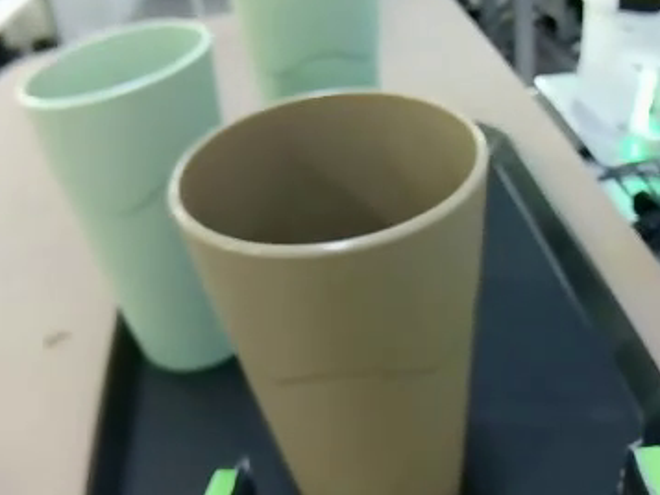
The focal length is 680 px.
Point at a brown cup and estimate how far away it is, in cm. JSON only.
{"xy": [331, 211], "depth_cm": 23.2}
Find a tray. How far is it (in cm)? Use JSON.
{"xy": [570, 390], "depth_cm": 30.8}
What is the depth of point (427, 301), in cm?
17.0
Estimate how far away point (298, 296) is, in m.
0.16
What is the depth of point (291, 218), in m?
0.23
